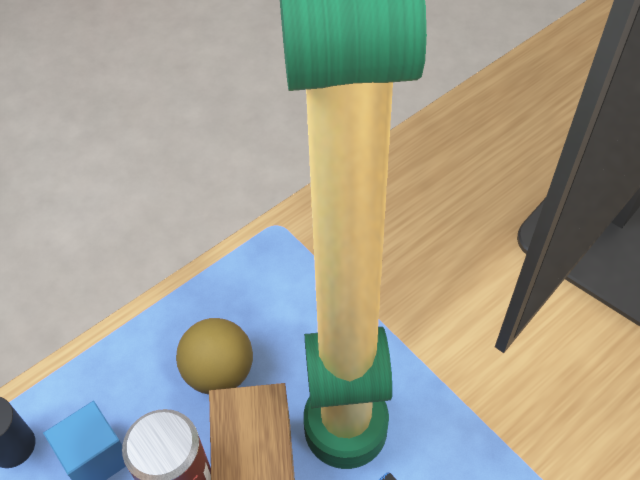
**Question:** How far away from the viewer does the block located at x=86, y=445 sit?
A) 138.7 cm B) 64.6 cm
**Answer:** B

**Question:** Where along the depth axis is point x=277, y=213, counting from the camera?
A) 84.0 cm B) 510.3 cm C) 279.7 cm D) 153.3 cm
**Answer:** A

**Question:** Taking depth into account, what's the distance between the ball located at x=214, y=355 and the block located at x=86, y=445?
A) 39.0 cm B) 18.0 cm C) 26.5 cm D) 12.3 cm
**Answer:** D

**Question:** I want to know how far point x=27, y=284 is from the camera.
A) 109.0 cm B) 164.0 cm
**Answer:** B

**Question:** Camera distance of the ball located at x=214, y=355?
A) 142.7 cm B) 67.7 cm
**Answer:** B

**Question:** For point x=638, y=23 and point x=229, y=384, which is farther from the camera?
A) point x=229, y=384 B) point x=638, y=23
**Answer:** A

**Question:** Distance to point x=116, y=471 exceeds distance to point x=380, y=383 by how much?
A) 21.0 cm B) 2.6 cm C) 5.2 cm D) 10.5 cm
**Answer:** D

